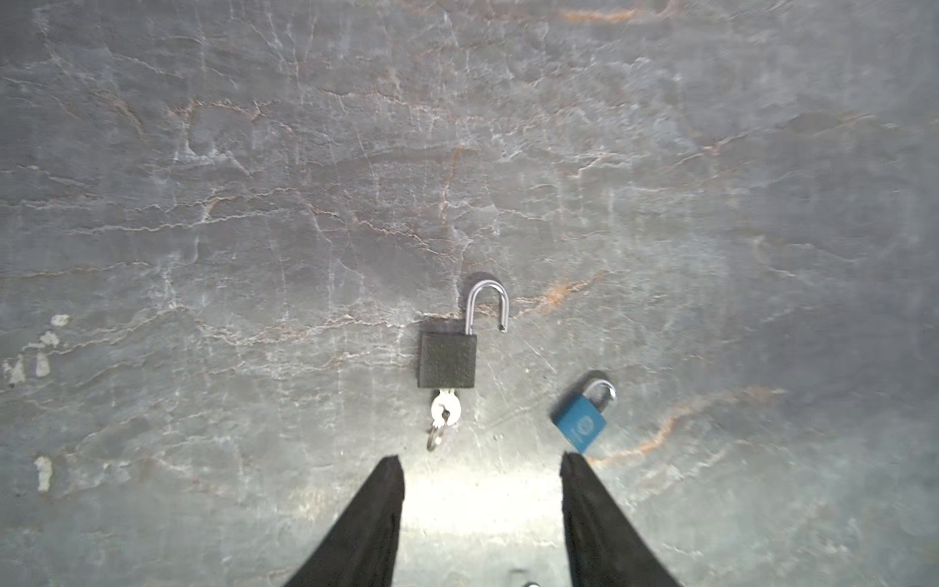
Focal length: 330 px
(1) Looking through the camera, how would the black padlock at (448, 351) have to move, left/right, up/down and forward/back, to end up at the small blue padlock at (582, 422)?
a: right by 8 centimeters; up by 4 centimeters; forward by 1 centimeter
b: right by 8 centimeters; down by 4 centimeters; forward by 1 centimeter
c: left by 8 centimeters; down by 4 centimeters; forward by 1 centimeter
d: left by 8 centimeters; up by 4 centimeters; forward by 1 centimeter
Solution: b
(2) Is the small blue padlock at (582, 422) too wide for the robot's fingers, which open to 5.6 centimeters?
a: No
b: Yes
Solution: a
